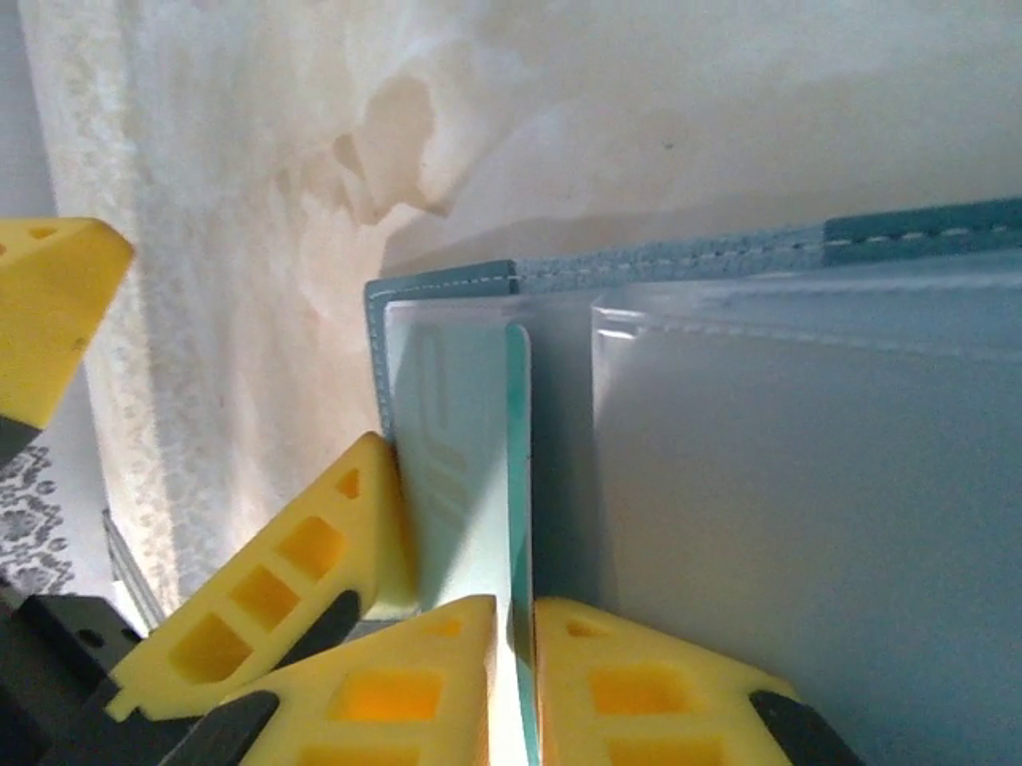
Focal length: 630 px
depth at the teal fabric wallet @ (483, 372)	10.2 cm
